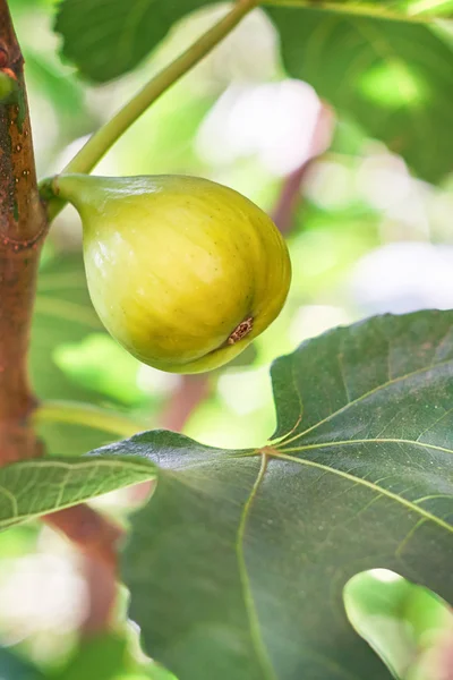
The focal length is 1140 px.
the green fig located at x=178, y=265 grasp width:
1.6 inches
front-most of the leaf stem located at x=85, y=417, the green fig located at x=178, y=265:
the green fig
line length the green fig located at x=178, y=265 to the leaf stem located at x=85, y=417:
4.0 inches
